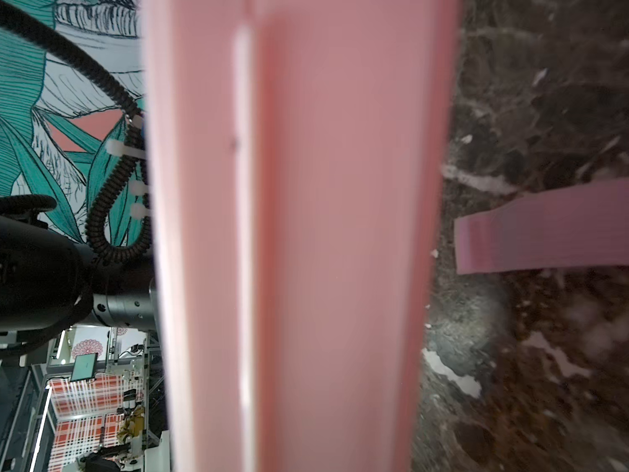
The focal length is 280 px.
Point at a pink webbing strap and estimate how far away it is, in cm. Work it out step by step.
Location: (617, 222)
Endpoints: (572, 186), (575, 266)
Apparent size = √((575 − 572)² + (266 − 186)²) = 80 px
Real size ≈ 2.7 cm
Depth = focal length × real size / apparent size = 280 × 2.7 / 80 = 9.4 cm
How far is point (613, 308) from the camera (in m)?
0.09
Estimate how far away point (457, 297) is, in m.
0.14
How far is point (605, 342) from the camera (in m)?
0.09
